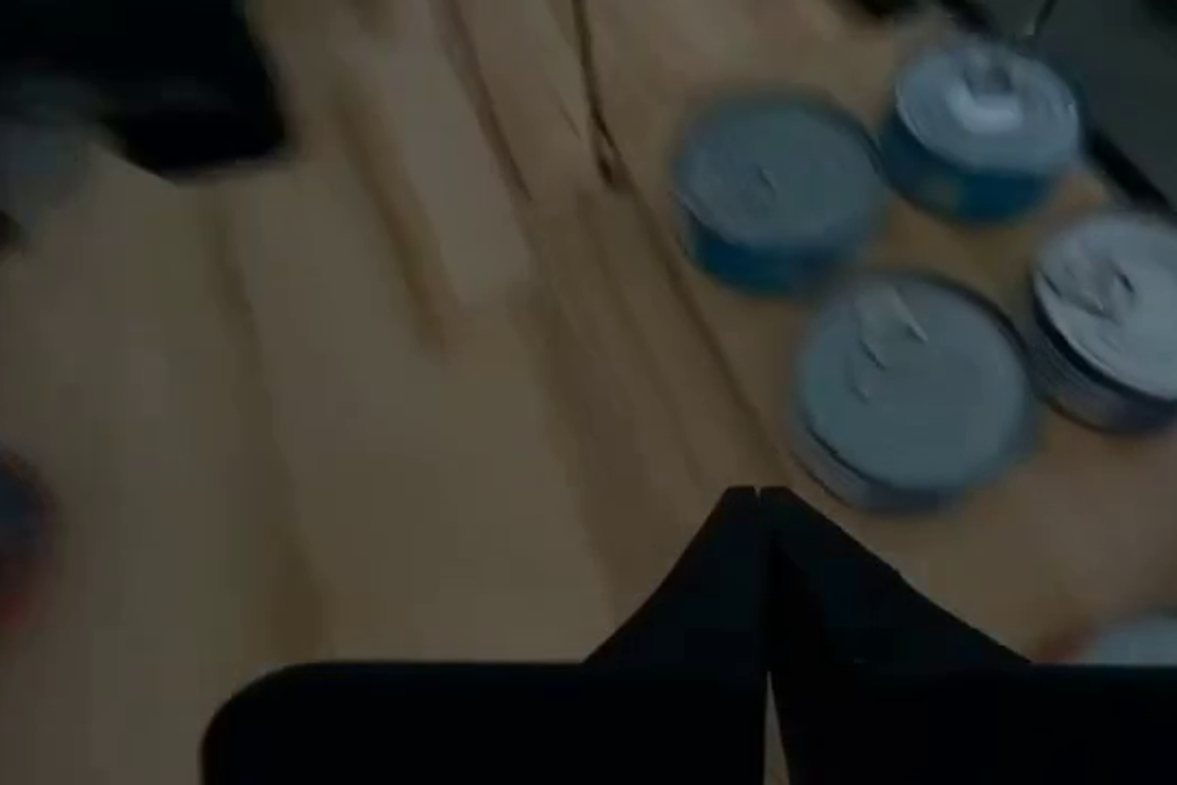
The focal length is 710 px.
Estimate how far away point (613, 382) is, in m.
0.323
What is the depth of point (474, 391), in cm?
32.0
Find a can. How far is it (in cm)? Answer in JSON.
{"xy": [779, 177], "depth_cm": 28.2}
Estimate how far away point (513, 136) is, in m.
0.392
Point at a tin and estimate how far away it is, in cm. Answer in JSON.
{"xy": [914, 406], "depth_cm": 24.3}
